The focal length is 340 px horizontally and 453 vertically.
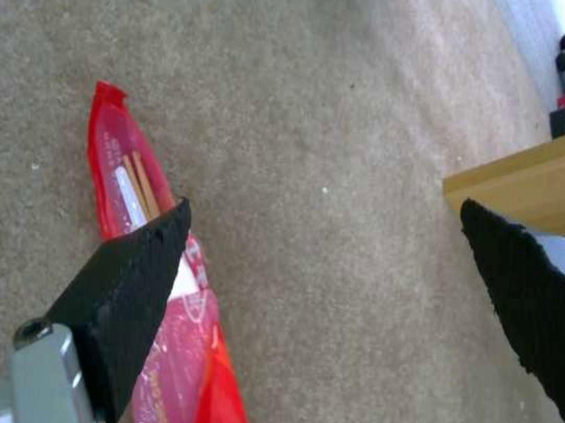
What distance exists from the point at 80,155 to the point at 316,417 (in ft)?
0.858

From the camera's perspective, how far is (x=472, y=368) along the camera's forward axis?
50.5 cm

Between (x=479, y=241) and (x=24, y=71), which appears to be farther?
(x=24, y=71)

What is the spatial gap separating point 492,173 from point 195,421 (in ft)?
1.539

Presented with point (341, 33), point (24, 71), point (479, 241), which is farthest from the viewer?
point (341, 33)

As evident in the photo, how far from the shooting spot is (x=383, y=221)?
431 millimetres

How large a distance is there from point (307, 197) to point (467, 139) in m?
0.425

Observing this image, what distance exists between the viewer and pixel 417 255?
0.464m

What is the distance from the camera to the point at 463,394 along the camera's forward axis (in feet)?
1.562

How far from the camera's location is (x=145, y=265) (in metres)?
0.090

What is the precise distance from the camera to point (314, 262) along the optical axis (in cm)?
35.2

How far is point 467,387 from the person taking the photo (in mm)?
487

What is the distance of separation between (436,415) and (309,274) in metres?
0.247

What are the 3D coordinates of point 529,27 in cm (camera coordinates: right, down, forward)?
(78.4, -43.9, 102.5)

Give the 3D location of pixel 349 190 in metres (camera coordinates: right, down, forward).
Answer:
(0.081, -0.019, 0.402)

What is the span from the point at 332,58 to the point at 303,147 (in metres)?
0.111

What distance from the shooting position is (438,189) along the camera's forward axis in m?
0.529

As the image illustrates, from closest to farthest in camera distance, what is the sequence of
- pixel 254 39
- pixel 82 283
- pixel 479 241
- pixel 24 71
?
pixel 82 283
pixel 479 241
pixel 24 71
pixel 254 39

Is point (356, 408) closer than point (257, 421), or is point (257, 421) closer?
point (257, 421)

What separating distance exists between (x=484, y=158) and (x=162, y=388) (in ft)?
2.187

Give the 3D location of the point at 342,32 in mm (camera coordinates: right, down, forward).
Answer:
(80, -177, 440)

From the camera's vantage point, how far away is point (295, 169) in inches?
14.04
